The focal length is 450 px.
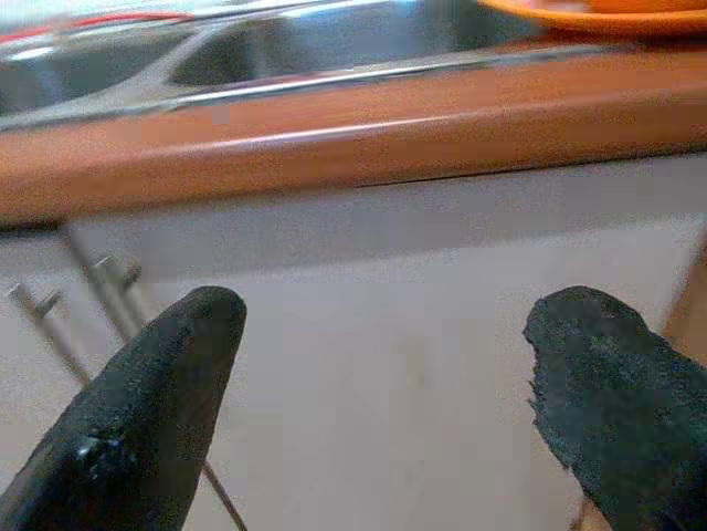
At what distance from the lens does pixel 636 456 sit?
6.8 cm

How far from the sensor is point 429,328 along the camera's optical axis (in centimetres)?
33.8

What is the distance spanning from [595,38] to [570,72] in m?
0.06

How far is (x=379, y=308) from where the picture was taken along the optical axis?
324 mm

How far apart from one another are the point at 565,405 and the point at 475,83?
0.20 metres

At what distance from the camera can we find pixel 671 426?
62mm

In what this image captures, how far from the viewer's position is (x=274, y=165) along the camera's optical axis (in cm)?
22.6

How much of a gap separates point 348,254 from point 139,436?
0.23 meters

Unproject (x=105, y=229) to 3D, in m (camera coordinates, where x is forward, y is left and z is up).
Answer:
(0.280, 0.157, 0.020)

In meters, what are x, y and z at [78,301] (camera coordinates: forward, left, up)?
(0.316, 0.196, -0.028)

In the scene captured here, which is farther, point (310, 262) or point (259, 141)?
point (310, 262)

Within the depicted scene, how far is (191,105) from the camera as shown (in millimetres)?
275

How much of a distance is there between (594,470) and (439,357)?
287mm

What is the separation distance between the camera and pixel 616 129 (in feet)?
0.72

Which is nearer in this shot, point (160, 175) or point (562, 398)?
point (562, 398)

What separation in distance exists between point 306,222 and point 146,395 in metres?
0.21

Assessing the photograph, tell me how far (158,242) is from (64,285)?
0.08m

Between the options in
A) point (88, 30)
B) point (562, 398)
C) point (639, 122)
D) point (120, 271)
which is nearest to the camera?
point (562, 398)

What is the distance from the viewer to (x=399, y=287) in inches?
12.26

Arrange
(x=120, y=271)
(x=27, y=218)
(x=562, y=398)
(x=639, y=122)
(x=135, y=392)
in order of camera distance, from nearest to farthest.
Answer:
(x=135, y=392), (x=562, y=398), (x=639, y=122), (x=27, y=218), (x=120, y=271)

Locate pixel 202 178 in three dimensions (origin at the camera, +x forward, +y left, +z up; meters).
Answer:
(0.232, 0.079, 0.043)

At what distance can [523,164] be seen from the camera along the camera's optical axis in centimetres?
23.1

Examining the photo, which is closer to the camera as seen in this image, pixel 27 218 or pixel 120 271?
pixel 27 218
